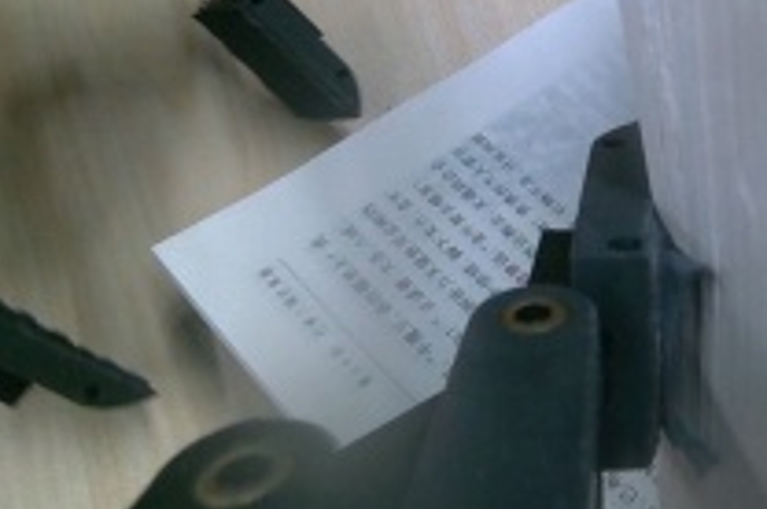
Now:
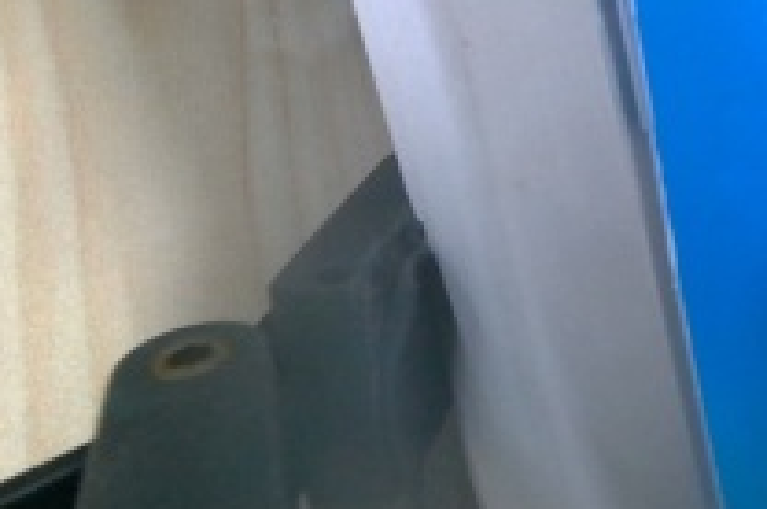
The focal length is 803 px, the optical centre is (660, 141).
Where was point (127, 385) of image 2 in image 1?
on the gripper
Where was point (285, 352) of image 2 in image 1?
on the gripper
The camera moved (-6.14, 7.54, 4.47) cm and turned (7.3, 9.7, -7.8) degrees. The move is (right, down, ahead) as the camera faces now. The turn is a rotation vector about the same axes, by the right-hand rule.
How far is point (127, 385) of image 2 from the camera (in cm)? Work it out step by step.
Match in image 1: it moves with the camera, so can't triangulate
Depth by eye ~ 5.7 cm
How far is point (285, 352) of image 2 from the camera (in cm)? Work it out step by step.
Match in image 1: it moves with the camera, so can't triangulate
Depth by eye ~ 6.4 cm
